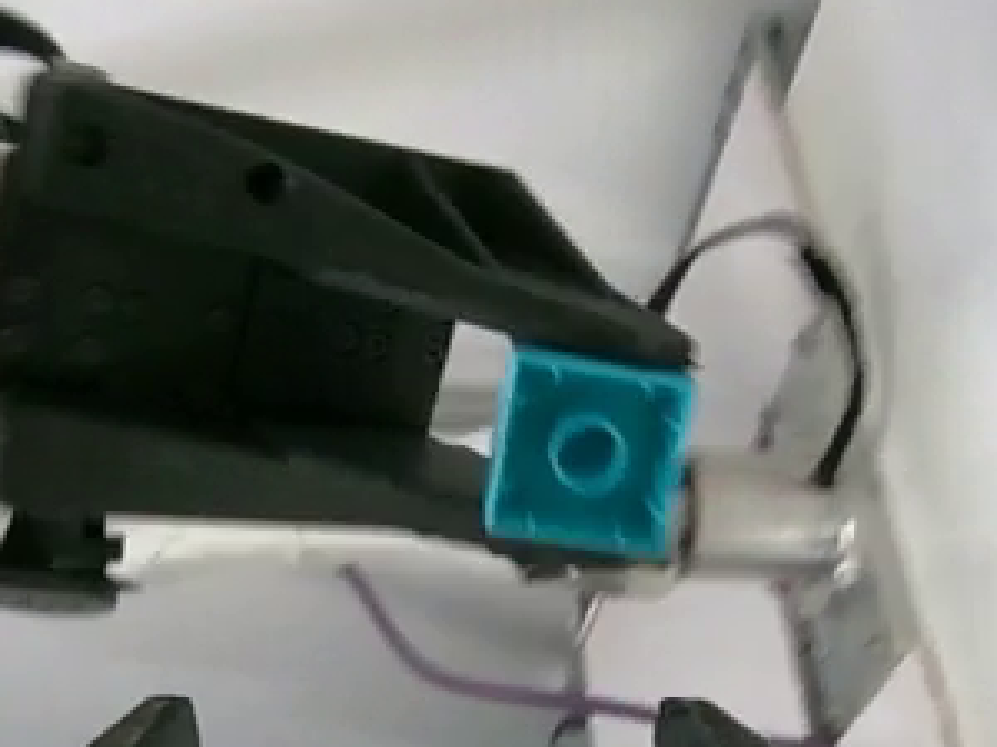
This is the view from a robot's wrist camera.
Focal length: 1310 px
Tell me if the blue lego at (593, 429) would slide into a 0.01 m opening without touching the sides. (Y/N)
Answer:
N
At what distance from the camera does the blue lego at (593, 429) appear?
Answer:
0.227 m
